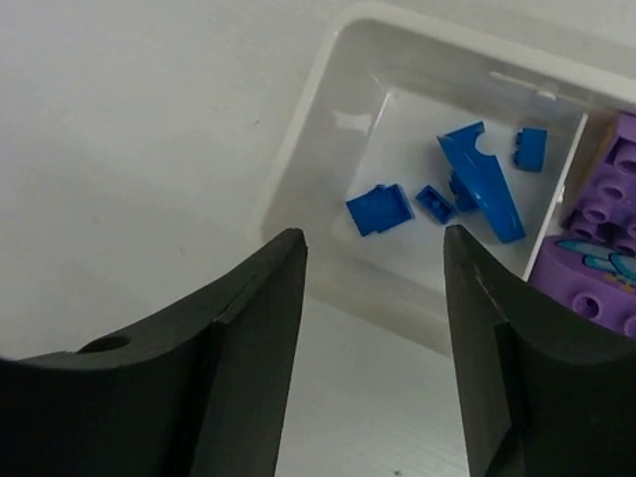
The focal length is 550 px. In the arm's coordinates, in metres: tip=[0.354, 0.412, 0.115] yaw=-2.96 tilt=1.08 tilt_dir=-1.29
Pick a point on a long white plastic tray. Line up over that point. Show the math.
Long white plastic tray: at (311, 122)
Where the gripper would land: (417, 250)
Error right in the image ≈ -0.027 m
Error up in the image ≈ 0.042 m
Image right, in the arm's axes = (cos(yaw), sin(yaw)) = (cos(-2.96), sin(-2.96)) = (-0.984, -0.181)
Image up, in the arm's axes = (-sin(yaw), cos(yaw)) = (0.181, -0.984)
Move = error right · image right + error up · image up = -0.027 · (-0.984, -0.181) + 0.042 · (0.181, -0.984) = (0.034, -0.036) m
New position = tip + move = (0.354, 0.412) + (0.034, -0.036) = (0.388, 0.376) m
Length of the move = √(0.034² + (-0.036)²) = 0.050 m
Lined up to begin with (within 0.02 m)? 0.050 ≥ 0.02, so no
